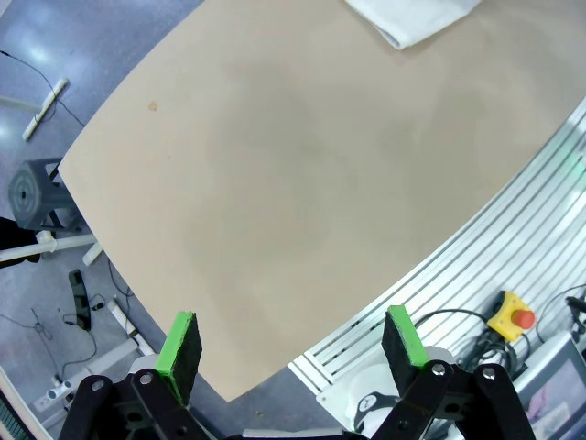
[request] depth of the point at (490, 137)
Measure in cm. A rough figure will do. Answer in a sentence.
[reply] It's 46 centimetres away.
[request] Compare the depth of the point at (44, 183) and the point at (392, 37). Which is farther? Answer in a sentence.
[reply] The point at (44, 183) sits farther back.
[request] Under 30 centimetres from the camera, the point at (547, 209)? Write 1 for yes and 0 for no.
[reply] 0
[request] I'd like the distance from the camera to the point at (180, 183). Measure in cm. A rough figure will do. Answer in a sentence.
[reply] The depth is 54 centimetres.
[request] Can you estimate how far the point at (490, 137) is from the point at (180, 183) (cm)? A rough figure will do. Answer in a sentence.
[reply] It's about 52 centimetres.
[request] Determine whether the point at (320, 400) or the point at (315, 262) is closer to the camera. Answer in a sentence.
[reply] The point at (315, 262) is nearer.
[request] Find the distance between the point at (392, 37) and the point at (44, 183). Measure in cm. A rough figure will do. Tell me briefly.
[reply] Around 148 centimetres.
